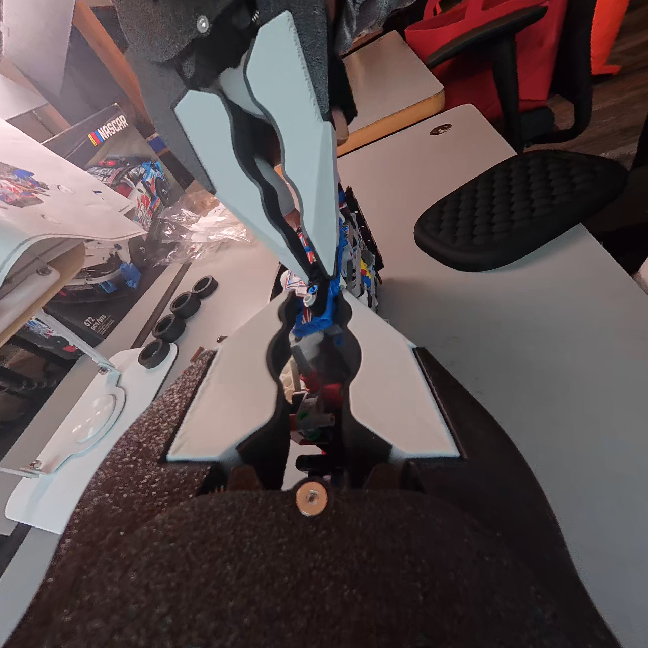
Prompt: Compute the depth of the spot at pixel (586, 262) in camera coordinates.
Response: The spot at pixel (586, 262) has a depth from the camera of 8.9 in.

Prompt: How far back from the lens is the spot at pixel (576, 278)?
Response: The scene depth at the spot at pixel (576, 278) is 8.6 in.

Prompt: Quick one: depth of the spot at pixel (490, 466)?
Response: From where the picture was taken, the spot at pixel (490, 466) is about 2.4 in away.

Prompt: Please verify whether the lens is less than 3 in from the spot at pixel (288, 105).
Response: no

